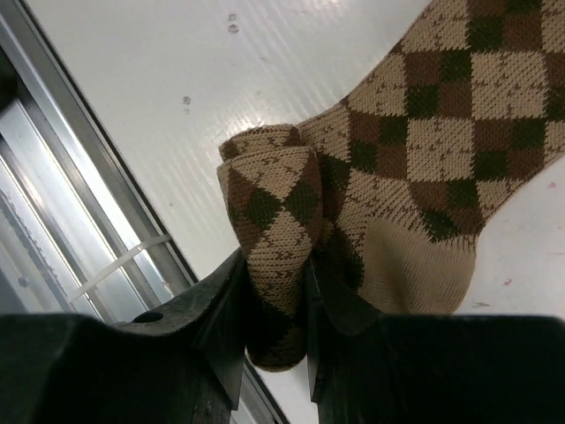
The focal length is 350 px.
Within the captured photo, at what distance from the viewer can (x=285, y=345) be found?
12.6 cm

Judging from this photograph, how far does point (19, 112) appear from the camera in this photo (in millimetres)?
183

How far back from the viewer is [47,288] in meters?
0.192

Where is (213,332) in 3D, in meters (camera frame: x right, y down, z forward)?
(-0.017, 0.027, 0.076)

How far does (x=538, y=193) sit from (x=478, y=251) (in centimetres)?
3.2

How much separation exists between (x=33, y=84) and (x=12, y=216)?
0.073 metres

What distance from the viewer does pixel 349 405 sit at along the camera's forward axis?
51 millimetres

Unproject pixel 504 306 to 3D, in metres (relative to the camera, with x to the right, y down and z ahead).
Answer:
(0.091, 0.041, 0.146)

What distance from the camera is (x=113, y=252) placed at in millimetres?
182

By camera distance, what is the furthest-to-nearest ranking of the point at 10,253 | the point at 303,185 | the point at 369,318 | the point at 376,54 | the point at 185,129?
the point at 10,253 > the point at 185,129 > the point at 376,54 > the point at 303,185 > the point at 369,318

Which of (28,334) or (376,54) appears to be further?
(376,54)

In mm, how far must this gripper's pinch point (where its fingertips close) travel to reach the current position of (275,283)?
31

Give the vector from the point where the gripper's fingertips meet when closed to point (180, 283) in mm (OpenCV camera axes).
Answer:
(-51, 20, 31)

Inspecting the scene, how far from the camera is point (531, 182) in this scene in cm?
13.7

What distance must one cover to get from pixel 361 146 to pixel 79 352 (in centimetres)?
12.0

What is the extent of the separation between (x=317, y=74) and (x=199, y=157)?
0.067m

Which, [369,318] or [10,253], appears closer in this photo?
[369,318]

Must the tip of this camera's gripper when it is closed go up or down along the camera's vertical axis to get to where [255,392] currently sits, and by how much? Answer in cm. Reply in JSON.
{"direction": "down", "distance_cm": 7.6}

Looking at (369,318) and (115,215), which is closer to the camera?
(369,318)

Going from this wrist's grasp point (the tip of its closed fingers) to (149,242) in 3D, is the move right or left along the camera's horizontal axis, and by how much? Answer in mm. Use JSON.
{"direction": "left", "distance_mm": 67}

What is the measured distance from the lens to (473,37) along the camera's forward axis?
0.415ft

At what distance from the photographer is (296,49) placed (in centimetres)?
15.0

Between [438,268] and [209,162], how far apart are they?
11.0 centimetres

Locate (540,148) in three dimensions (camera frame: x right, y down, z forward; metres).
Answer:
(0.093, -0.023, 0.127)

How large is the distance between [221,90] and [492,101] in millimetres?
113

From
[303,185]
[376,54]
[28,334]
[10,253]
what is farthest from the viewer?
[10,253]

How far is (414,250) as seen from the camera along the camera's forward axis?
131 mm
